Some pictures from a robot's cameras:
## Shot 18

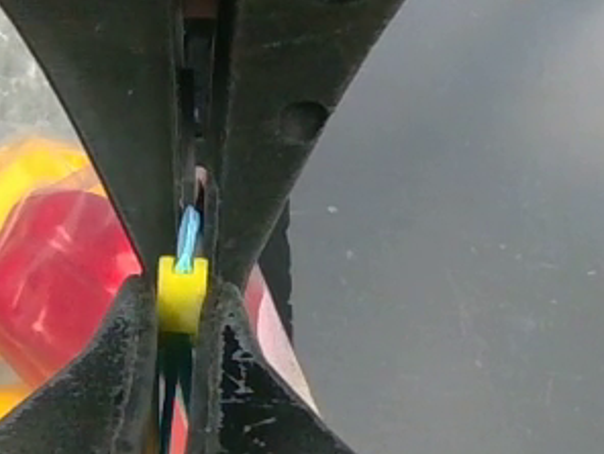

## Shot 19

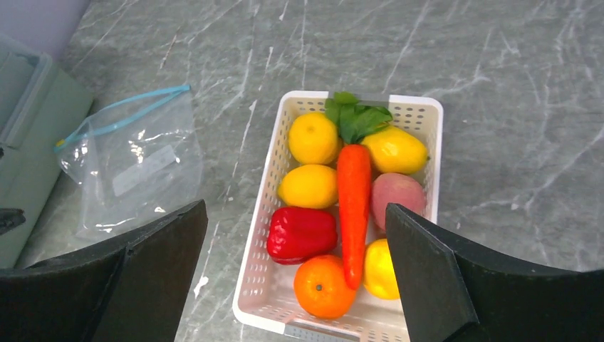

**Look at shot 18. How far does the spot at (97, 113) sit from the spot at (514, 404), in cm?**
50.1 cm.

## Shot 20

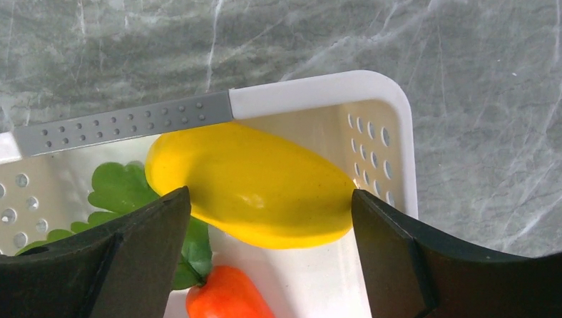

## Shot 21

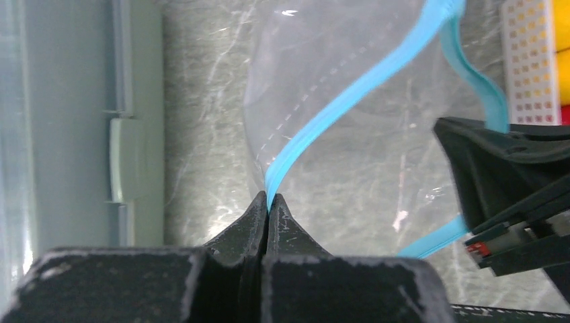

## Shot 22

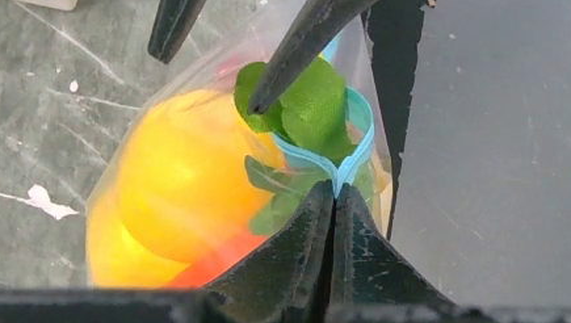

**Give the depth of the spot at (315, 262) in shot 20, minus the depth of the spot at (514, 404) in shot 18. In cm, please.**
-35.8 cm.

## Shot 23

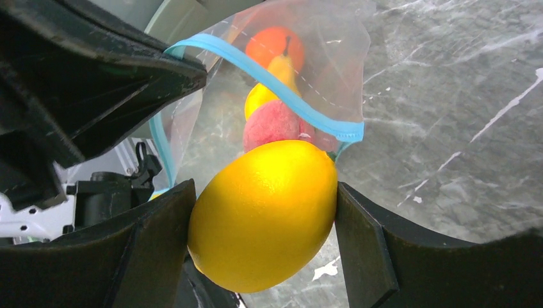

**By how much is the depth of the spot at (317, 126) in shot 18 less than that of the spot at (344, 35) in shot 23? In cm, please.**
22.0 cm.

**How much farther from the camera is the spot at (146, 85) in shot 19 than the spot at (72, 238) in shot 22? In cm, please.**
20.6 cm.

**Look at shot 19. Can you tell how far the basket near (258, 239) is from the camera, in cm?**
38.6 cm.

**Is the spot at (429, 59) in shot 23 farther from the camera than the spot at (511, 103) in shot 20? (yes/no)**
Yes.

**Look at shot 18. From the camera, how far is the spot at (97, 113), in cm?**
12.7 cm.

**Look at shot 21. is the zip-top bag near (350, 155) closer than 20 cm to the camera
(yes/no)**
No.

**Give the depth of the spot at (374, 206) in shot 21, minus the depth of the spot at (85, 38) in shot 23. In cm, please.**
31.6 cm.

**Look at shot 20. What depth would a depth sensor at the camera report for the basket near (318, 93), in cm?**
11.1 cm.

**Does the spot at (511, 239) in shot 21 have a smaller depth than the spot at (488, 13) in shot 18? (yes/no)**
Yes.

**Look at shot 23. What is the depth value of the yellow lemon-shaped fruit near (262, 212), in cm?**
11.6 cm.

